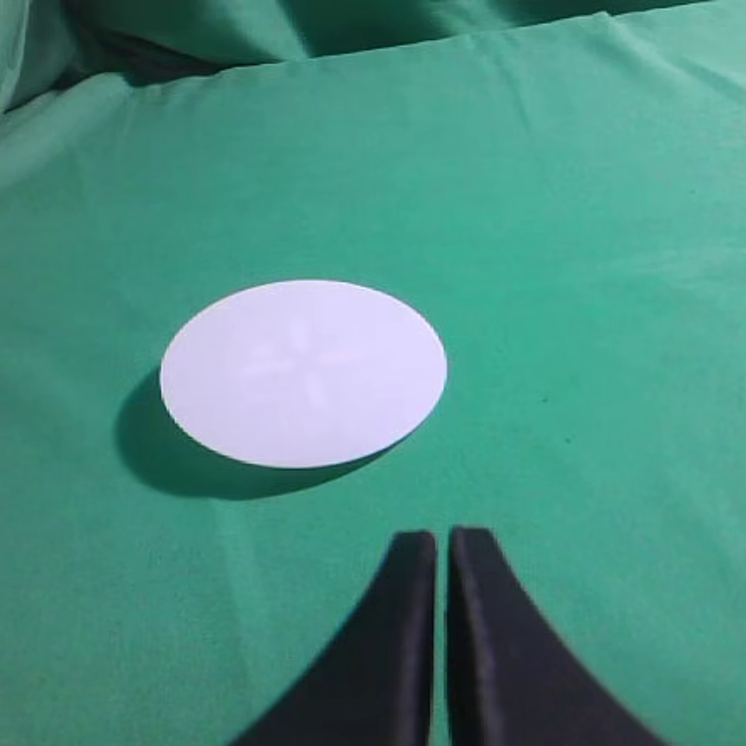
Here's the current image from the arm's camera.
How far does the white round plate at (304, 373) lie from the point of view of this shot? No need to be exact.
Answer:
Roughly 0.34 m.
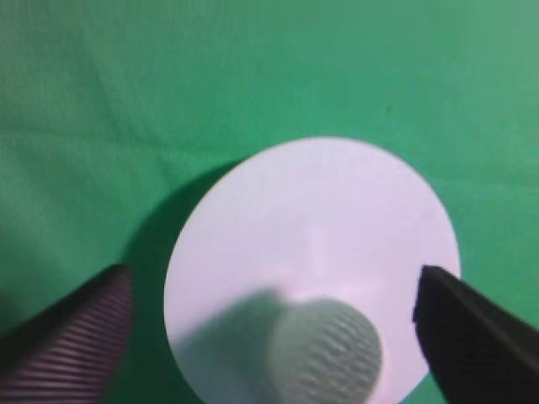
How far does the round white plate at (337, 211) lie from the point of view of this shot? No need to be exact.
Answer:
Roughly 0.16 m.
